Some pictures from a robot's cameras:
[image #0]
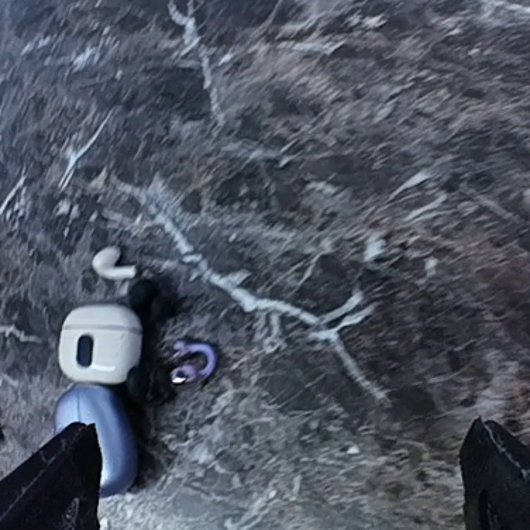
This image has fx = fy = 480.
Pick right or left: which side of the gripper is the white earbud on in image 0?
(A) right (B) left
B
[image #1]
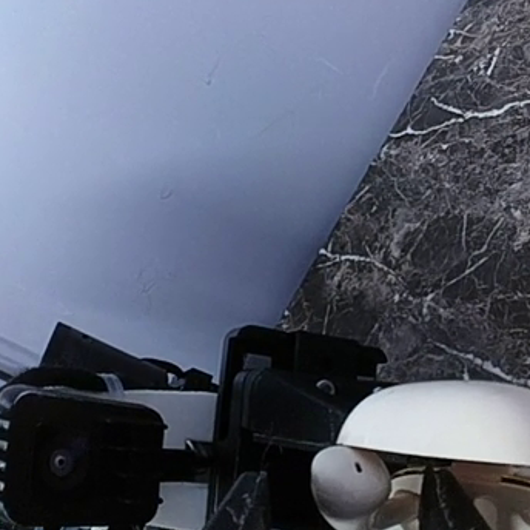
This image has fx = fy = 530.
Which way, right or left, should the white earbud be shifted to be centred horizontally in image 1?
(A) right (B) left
B
